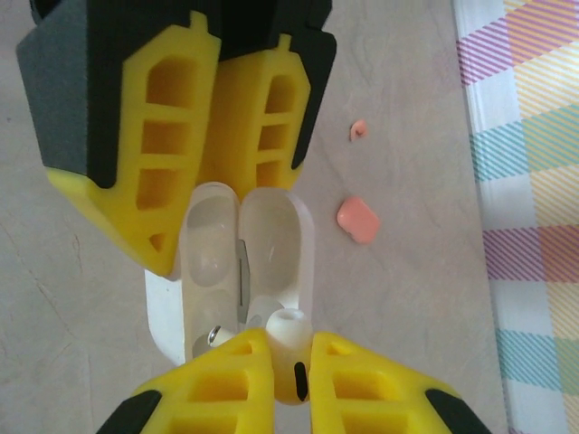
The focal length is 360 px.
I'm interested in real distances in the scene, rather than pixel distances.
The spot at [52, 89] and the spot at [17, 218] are 25.6 cm apart.
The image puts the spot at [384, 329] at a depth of 47.0 cm.
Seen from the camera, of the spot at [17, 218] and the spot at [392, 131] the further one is the spot at [392, 131].
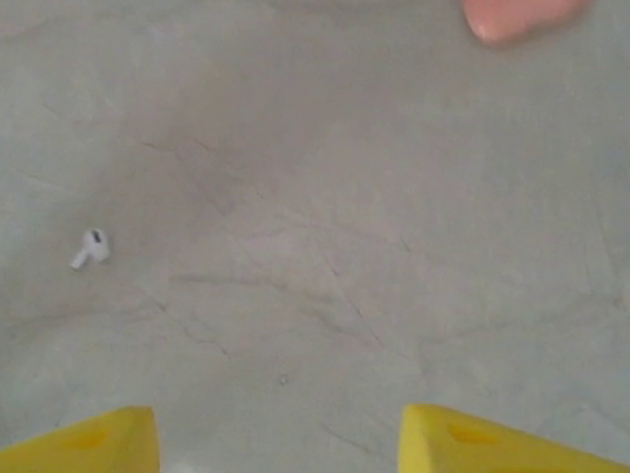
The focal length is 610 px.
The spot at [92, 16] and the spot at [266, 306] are 28.3 cm apart.
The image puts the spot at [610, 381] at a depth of 26.8 cm.
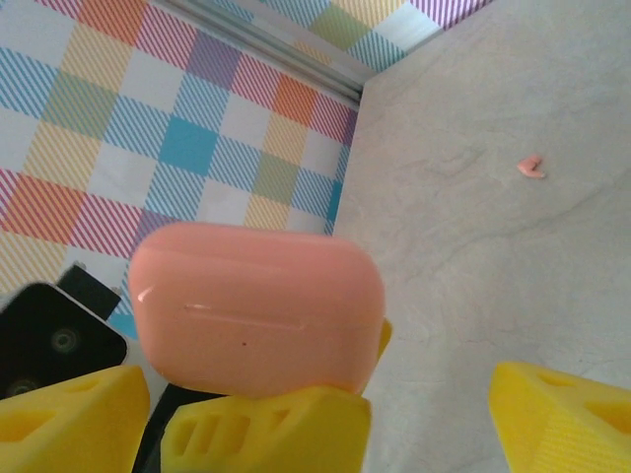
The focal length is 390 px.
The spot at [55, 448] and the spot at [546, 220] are 43.9 cm apart.
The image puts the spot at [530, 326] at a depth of 37.9 cm.
